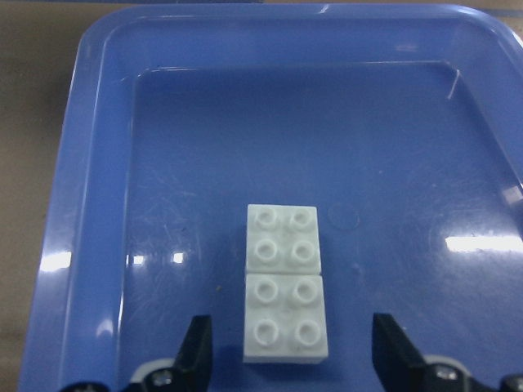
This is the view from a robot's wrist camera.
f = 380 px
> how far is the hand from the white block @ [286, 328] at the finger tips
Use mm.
Approximately 13 mm.
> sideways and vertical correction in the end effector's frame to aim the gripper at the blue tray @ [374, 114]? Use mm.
Right: 57 mm, then up: 99 mm.
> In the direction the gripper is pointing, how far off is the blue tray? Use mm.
Approximately 88 mm.
